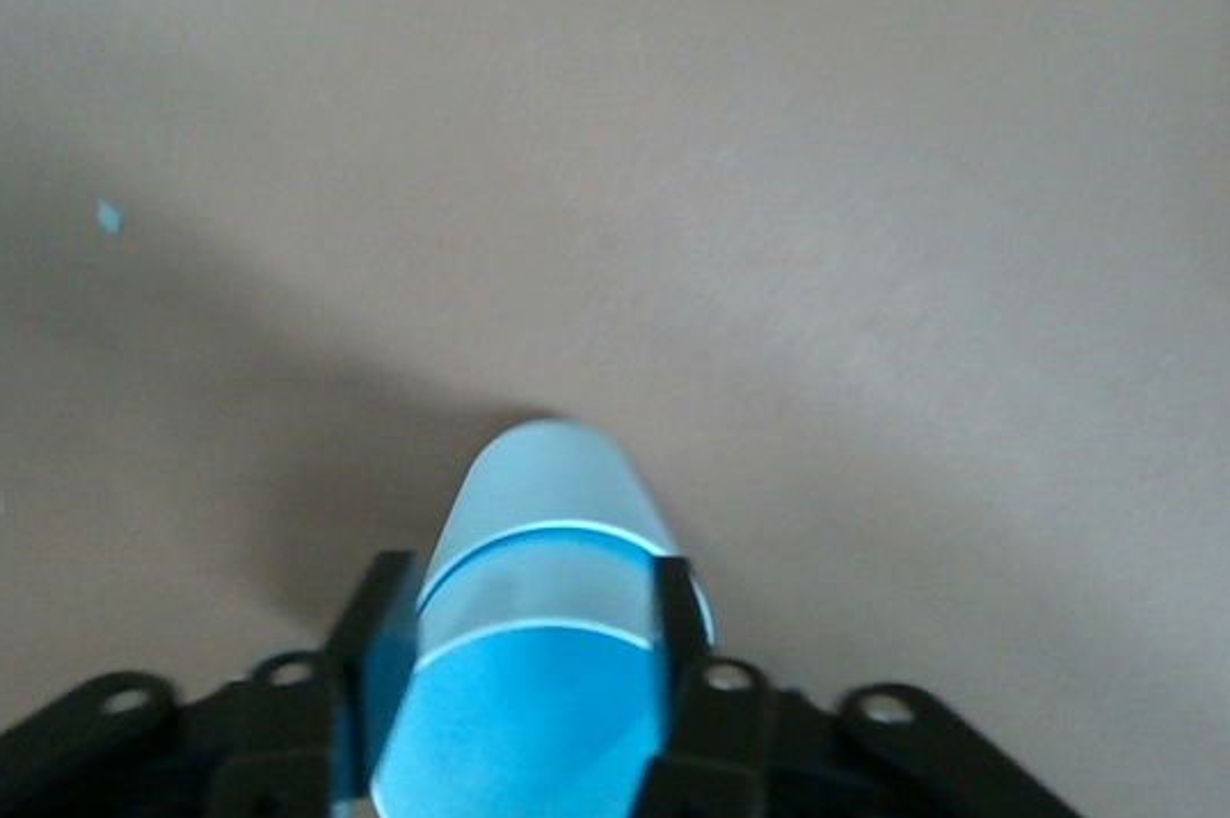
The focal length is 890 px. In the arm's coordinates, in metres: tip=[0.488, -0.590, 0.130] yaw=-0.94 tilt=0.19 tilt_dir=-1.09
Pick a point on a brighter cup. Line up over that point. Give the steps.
Brighter cup: at (533, 757)
Spot straight below the gripper: (531, 630)
Error right in the picture ≈ 0.000 m
Error up in the picture ≈ -0.022 m
Picture right, in the arm's axes = (cos(yaw), sin(yaw)) = (cos(-0.94), sin(-0.94)) = (0.590, -0.808)
Picture up, in the arm's axes = (-sin(yaw), cos(yaw)) = (0.808, 0.590)
Move = error right × picture right + error up × picture up = 0.000 × (0.590, -0.808) + (-0.022) × (0.808, 0.590) = (-0.018, -0.013) m
Goal = tip + move = (0.488, -0.590) + (-0.018, -0.013) = (0.470, -0.603) m
Distance to move = √((-0.018)² + (-0.013)²) = 0.022 m
Already lined up (within 0.02 m)? 0.022 ≥ 0.02, so no
